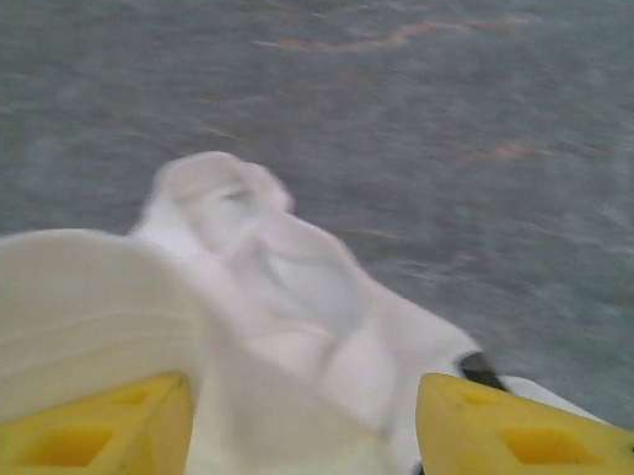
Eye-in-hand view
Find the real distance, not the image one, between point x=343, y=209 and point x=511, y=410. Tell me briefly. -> Point x=343, y=209 and point x=511, y=410 are 0.211 m apart.
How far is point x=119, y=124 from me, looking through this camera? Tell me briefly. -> Relative to the camera, point x=119, y=124 sits at a depth of 0.326 m.
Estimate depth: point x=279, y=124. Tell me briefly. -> The camera sees point x=279, y=124 at a depth of 0.310 m.
